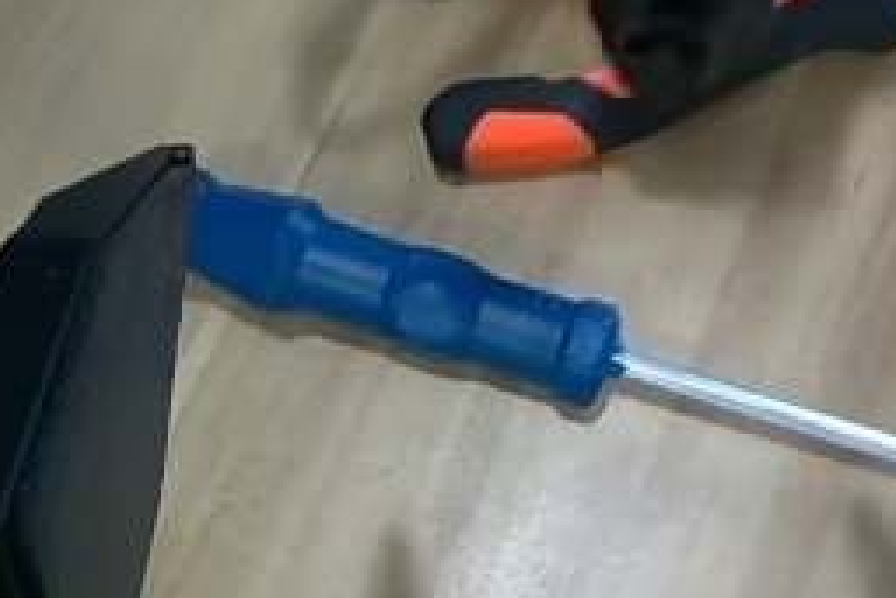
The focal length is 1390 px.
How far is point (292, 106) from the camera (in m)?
0.266
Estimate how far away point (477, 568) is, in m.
0.227
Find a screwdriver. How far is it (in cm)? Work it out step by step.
Location: (271, 250)
Endpoints: (587, 406), (616, 312)
Span in the image = √((616 - 587)² + (406 - 312)²) = 98 px
Real span ≈ 1.7 cm
Depth = focal length · real span / span in the image = 1390 · 1.7 / 98 = 24.1 cm
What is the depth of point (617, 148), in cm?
25.7
